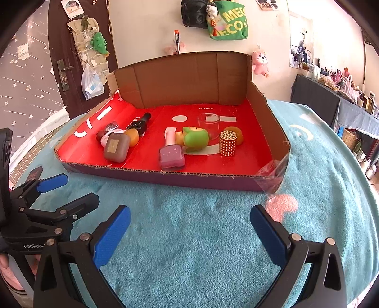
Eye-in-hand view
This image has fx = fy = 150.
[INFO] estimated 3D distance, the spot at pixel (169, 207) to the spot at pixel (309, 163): 23.1 cm
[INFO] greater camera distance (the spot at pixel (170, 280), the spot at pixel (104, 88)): the spot at pixel (104, 88)
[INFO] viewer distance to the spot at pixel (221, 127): 26.9 cm
